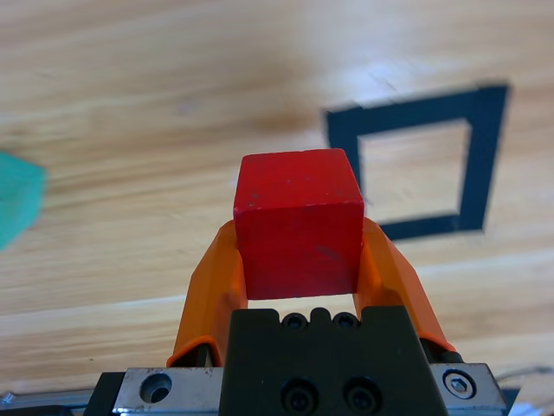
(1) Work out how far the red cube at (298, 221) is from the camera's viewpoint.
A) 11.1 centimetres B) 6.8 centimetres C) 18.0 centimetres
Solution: A)
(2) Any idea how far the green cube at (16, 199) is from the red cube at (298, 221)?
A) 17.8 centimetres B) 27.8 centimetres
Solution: A)
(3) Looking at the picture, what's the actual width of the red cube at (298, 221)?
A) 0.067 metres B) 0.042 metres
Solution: B)
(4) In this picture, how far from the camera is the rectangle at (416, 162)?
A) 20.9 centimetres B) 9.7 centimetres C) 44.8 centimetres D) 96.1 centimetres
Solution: A)
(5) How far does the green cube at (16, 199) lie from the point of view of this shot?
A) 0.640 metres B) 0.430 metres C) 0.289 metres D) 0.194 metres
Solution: D)
